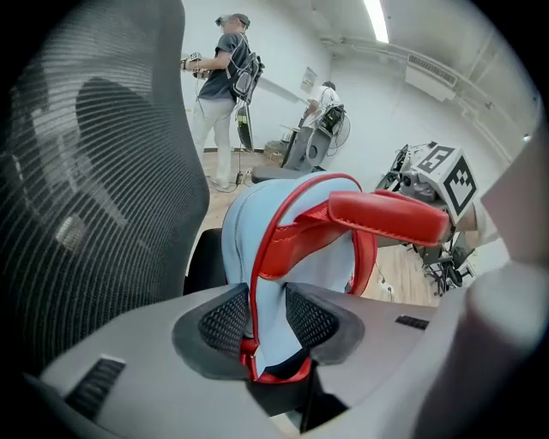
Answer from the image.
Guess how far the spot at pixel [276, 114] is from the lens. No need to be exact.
96 in
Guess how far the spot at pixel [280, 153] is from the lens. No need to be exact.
109 in
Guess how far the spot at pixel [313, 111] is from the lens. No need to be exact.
51 in
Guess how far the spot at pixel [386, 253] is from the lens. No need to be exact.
55 in
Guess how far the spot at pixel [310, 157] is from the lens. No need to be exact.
64 in
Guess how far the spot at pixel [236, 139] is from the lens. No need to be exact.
92 in
